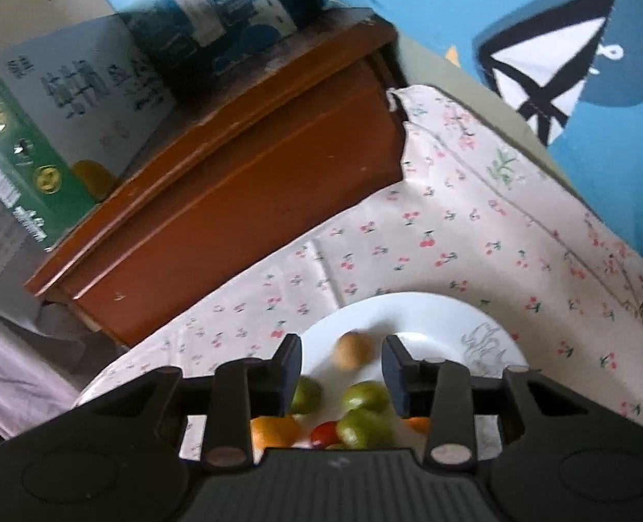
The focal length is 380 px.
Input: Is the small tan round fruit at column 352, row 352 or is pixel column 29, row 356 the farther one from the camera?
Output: Pixel column 29, row 356, it's more distant.
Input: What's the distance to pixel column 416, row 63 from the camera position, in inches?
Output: 11 inches, roughly.
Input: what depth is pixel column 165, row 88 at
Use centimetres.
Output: Its depth is about 53 centimetres.
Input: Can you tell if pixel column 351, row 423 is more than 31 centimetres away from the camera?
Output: no
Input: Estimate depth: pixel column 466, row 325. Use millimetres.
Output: 230 millimetres from the camera.
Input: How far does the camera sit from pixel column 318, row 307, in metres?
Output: Depth: 0.33 metres.
